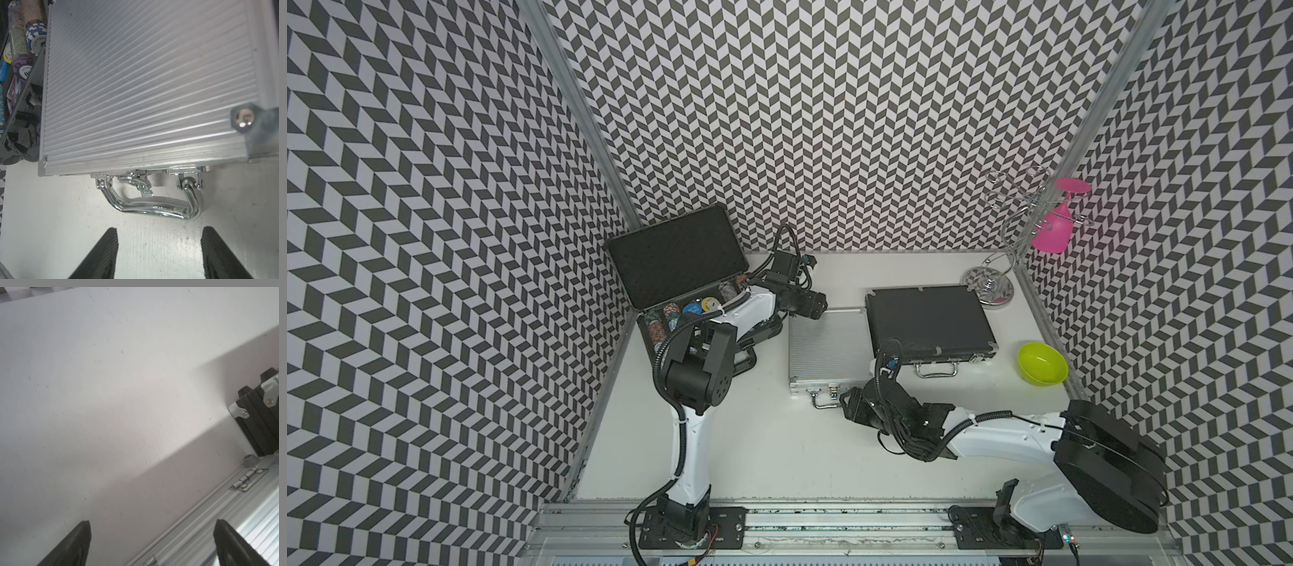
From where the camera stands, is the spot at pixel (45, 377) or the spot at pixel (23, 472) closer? Going with the spot at pixel (23, 472).
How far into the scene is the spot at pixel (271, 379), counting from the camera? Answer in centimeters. Its depth is about 14.2 centimetres.
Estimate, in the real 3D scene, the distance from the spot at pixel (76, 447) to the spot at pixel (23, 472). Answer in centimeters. Roughly 4.7 centimetres in a straight line.
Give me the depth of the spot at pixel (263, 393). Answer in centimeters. Somewhere near 15.5 centimetres.
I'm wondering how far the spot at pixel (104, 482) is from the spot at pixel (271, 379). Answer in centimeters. Around 17.4 centimetres.
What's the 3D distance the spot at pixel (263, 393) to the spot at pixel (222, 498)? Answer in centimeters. ~10.4 centimetres
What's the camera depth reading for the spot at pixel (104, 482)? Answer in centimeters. It's roughly 14.3 centimetres from the lens.
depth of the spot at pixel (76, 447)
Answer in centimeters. 14.7 centimetres or so.
